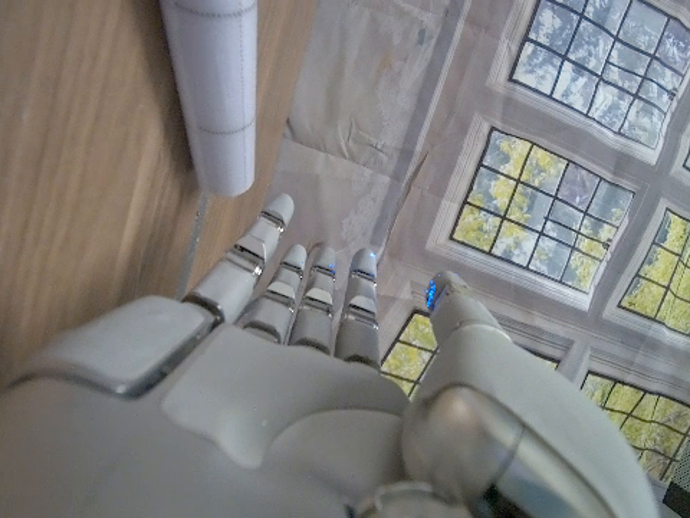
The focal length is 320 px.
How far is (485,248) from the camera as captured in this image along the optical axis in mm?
514

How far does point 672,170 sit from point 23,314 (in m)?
0.790

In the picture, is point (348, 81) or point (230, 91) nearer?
point (230, 91)

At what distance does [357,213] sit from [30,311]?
41.8cm

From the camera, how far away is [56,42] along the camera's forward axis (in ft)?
0.283

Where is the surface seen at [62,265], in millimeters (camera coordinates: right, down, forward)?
(-100, 2, 109)

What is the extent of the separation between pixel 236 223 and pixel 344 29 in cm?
32.2

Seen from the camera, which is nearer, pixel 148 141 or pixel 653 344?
pixel 148 141

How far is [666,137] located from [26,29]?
0.757 metres

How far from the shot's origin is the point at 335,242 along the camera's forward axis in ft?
1.614

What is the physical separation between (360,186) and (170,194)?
0.345m

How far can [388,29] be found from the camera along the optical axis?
1.562 ft

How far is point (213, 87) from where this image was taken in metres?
0.137

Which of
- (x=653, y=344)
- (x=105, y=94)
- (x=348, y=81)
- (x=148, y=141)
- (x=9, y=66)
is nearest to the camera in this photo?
(x=9, y=66)

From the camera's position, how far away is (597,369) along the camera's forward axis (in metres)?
0.583

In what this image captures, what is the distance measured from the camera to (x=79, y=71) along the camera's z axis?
96 millimetres

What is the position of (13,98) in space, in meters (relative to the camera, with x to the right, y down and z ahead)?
(-0.084, -0.037, 0.079)

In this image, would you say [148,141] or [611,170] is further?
[611,170]

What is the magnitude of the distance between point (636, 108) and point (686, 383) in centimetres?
49.6

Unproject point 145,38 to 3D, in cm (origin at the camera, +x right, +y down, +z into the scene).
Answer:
(-7.6, -7.8, 12.2)

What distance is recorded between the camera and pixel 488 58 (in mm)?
483

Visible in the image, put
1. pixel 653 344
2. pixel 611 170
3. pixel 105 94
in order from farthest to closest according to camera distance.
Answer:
pixel 653 344 > pixel 611 170 > pixel 105 94

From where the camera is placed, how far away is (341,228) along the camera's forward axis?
0.491 meters
